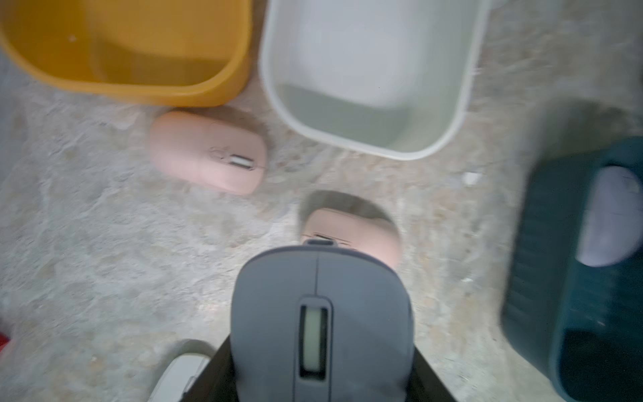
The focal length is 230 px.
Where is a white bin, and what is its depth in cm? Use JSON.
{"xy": [367, 66], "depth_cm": 23.1}
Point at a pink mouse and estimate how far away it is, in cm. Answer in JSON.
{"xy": [204, 151], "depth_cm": 18.7}
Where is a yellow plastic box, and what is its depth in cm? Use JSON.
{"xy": [157, 52], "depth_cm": 20.8}
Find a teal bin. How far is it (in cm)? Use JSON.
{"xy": [563, 307], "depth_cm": 20.8}
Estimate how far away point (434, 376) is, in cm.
6.3
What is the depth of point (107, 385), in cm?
22.7
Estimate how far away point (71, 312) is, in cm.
21.8
